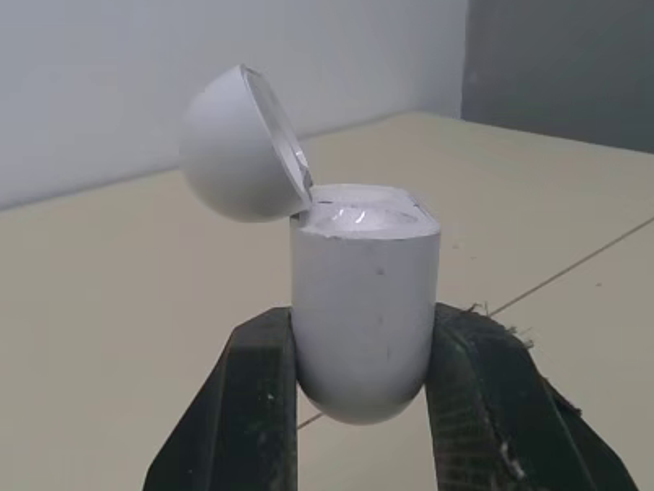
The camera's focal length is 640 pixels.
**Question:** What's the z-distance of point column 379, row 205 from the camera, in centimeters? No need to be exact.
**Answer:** Approximately 8 centimeters.

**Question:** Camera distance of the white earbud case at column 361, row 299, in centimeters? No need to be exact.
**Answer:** I'd estimate 8 centimeters.

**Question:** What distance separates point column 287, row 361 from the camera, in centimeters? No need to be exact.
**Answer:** Close to 8 centimeters.

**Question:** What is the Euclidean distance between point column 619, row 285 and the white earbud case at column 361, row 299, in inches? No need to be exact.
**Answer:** About 14 inches.

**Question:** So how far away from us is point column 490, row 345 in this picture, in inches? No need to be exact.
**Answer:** It's roughly 3 inches from the lens.

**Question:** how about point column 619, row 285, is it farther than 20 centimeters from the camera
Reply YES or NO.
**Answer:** YES

